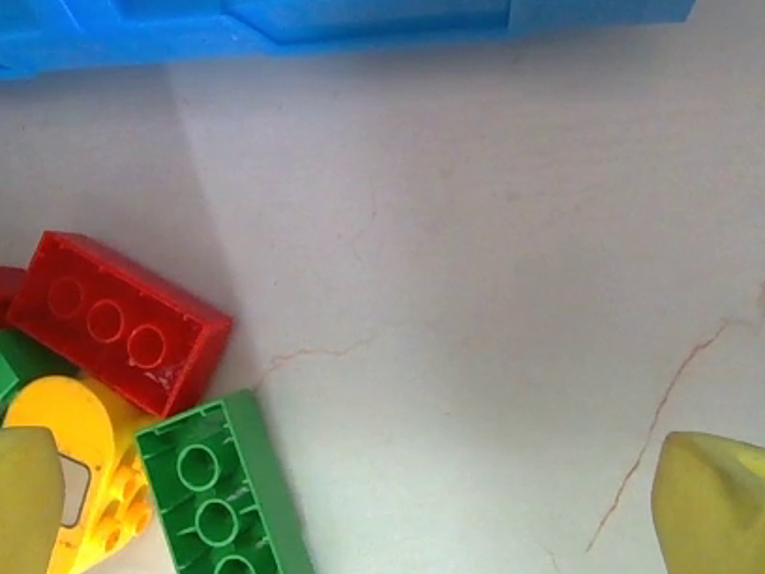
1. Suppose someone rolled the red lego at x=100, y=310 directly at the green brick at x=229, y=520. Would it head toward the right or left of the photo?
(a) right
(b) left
a
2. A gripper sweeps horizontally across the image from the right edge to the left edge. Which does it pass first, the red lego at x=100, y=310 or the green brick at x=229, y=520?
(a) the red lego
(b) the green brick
b
